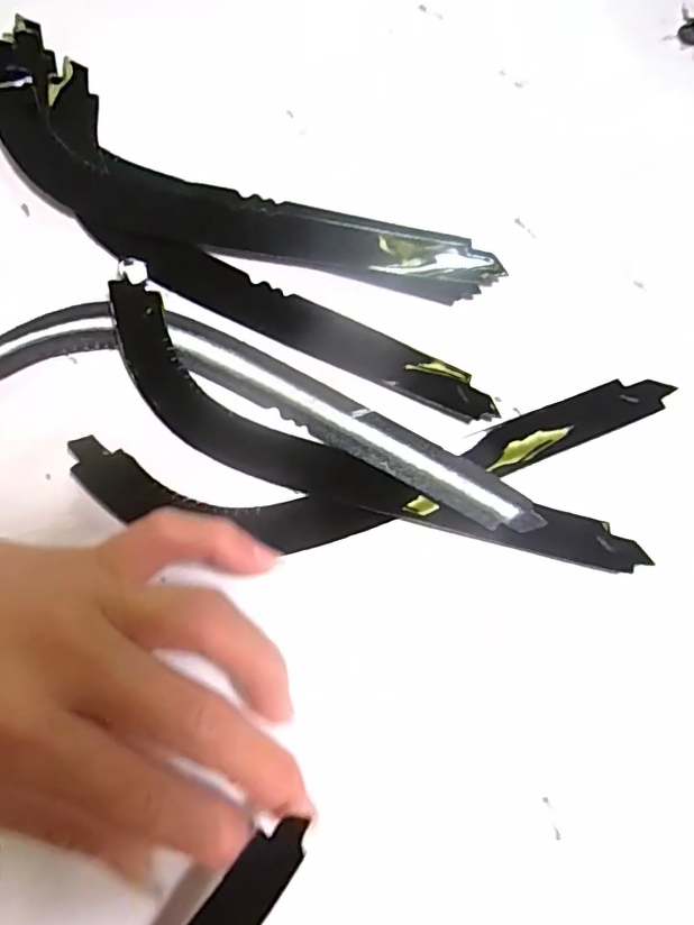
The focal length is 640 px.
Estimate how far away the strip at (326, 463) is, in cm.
22.0
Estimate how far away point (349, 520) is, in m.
0.217
